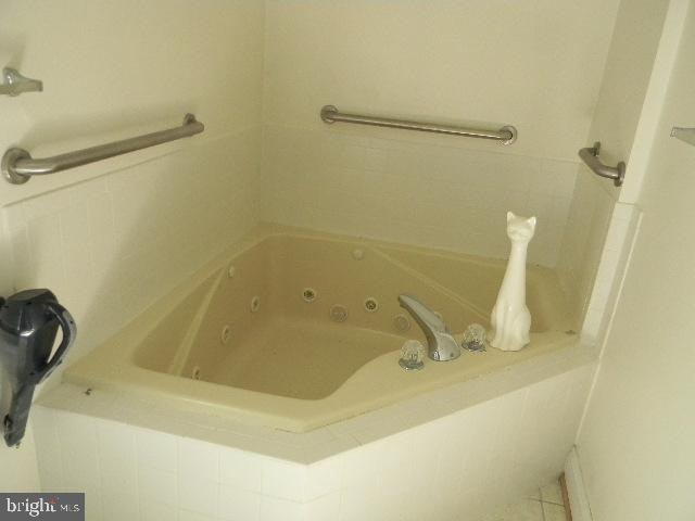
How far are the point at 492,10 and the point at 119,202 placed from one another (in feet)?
4.21

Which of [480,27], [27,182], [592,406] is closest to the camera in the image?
[27,182]

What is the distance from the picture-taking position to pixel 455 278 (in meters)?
2.05

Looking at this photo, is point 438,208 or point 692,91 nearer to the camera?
point 692,91

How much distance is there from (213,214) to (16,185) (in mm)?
829

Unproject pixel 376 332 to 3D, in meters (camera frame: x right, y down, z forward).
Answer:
(0.11, 0.26, 2.13)

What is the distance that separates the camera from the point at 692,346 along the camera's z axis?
40.1 inches

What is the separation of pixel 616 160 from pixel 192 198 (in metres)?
1.16

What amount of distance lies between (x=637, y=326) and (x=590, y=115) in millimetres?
856

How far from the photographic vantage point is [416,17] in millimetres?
1899

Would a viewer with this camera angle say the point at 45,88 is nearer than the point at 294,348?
Yes

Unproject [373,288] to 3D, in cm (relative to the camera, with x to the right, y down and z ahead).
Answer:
(9, 10, 212)

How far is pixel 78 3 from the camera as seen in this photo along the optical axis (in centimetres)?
110

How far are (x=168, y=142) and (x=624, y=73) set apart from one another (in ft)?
4.01

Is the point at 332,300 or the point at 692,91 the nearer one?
the point at 692,91

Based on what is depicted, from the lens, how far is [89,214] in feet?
3.98

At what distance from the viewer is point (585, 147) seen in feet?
6.23

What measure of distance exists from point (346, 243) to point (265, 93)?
24.2 inches

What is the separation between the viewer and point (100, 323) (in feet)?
4.32

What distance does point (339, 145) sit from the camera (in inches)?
82.2

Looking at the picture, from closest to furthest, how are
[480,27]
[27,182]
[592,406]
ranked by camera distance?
1. [27,182]
2. [592,406]
3. [480,27]

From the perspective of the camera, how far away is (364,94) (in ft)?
6.61

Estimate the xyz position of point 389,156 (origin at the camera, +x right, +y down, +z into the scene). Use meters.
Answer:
(0.15, -0.37, 2.05)
